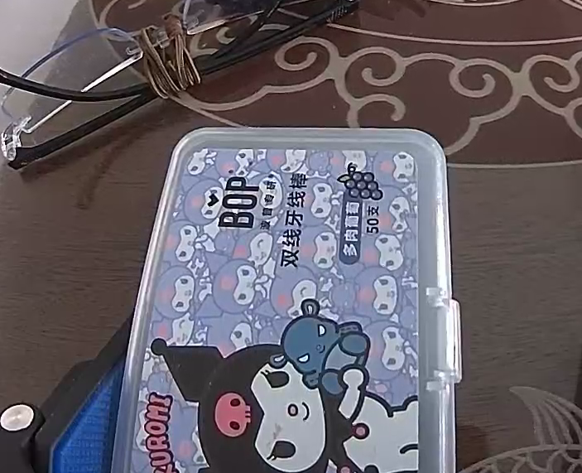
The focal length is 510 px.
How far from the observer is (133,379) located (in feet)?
0.29

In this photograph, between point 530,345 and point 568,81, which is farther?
point 568,81

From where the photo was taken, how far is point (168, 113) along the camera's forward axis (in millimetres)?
159

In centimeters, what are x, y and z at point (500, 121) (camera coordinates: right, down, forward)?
(6.0, -3.3, 13.6)

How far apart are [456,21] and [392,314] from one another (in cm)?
12.0

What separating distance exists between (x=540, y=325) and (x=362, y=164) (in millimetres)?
59

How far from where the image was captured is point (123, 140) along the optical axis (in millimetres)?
157

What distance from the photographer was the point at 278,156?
10.1 cm

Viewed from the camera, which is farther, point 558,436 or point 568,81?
point 568,81

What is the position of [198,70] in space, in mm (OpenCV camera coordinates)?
(-31, -51, 154)

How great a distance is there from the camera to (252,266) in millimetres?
92

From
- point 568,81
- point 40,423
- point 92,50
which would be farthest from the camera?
point 92,50

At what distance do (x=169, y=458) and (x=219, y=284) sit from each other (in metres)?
0.03

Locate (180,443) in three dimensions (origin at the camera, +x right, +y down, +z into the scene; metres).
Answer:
(-0.020, 0.036, 0.083)

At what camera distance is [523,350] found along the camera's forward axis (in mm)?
108

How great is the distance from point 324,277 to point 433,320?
2.0 cm

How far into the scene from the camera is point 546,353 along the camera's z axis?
0.11 meters

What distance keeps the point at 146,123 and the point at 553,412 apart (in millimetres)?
142

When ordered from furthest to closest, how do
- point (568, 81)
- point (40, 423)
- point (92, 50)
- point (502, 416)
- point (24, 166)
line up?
1. point (92, 50)
2. point (24, 166)
3. point (568, 81)
4. point (502, 416)
5. point (40, 423)

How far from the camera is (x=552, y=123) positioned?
5.23 inches

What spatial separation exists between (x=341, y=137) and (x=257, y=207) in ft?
0.07

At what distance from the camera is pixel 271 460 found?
0.08m
